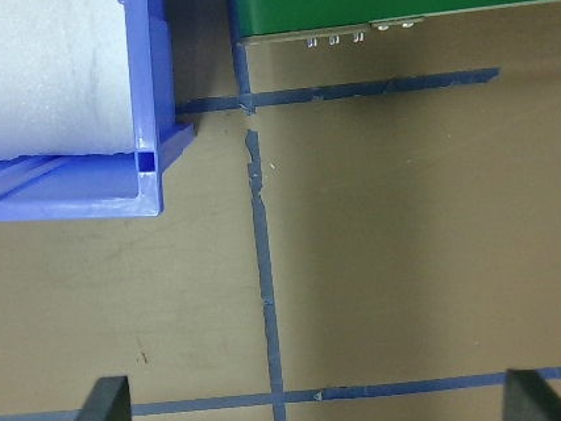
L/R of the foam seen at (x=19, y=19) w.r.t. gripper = left
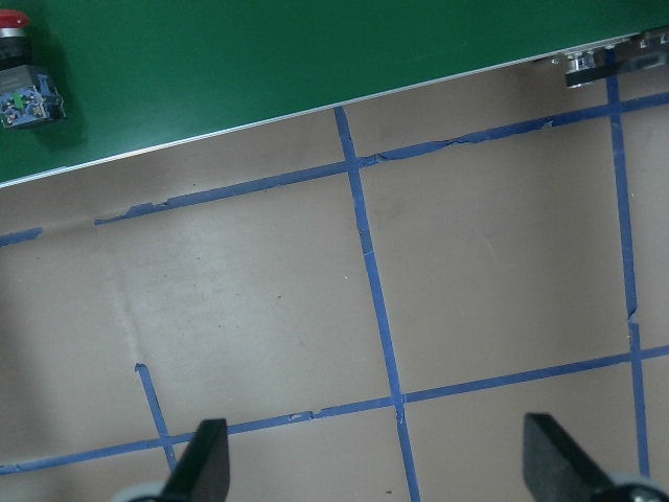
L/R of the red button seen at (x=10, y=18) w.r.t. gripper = left
